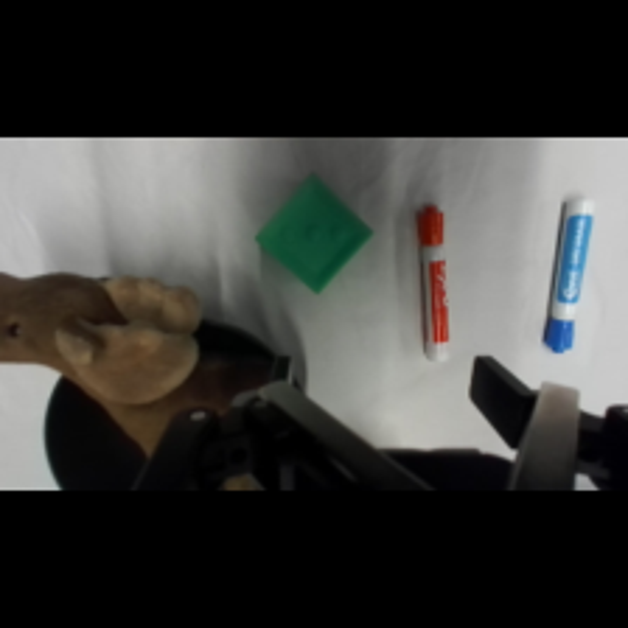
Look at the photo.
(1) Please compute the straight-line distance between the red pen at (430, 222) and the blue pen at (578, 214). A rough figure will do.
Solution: Looks like 0.13 m.
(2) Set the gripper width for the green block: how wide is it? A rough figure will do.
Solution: 0.05 m or so.
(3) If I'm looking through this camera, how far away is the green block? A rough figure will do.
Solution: Somewhere near 0.22 m.
